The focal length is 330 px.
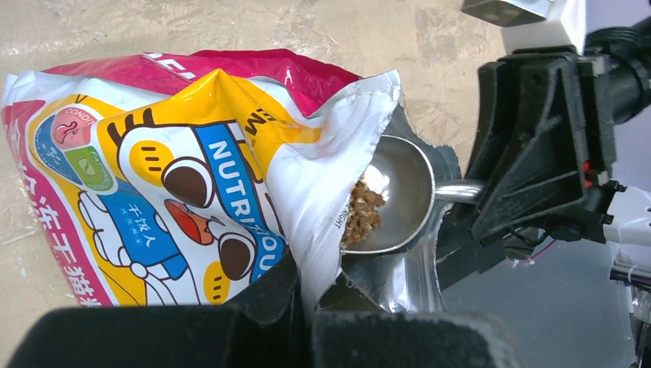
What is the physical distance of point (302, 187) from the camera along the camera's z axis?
100 millimetres

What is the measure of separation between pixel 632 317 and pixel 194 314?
41.34 inches

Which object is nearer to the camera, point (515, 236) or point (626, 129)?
point (515, 236)

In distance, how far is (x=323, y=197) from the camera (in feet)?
0.318

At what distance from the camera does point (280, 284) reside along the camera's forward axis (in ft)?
0.291

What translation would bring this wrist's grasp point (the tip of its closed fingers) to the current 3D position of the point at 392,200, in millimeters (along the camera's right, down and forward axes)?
(51, -15, 79)

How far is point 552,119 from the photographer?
0.206 meters

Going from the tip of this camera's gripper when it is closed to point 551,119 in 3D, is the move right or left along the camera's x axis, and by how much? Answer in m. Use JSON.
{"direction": "right", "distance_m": 0.147}

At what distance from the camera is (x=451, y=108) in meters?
0.500

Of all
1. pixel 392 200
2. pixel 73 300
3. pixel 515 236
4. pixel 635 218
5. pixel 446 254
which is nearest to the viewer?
pixel 392 200

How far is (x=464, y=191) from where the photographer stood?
0.237 m

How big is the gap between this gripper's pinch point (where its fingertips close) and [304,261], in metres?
0.055

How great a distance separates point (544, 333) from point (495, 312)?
0.154 metres

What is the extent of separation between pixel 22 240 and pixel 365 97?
0.352m

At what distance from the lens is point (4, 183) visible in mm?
291

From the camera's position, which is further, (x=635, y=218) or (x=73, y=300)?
(x=635, y=218)

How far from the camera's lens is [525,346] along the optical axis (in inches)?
23.58

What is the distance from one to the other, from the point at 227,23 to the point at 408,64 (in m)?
0.245

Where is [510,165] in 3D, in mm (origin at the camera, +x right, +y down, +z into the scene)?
(119, -14, 217)

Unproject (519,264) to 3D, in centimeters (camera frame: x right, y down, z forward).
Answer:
(33.4, 13.7, 57.9)

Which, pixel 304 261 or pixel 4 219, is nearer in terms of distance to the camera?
pixel 304 261

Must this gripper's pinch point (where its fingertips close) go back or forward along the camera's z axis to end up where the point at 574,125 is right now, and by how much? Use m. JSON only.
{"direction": "forward", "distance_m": 0.055}

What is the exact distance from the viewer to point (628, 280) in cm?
69.1

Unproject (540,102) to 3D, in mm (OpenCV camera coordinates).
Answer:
(128, -52, 199)

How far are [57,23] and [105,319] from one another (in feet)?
1.270

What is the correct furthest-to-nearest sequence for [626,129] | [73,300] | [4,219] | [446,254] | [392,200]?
1. [626,129]
2. [446,254]
3. [73,300]
4. [4,219]
5. [392,200]

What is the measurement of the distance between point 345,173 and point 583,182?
0.665ft
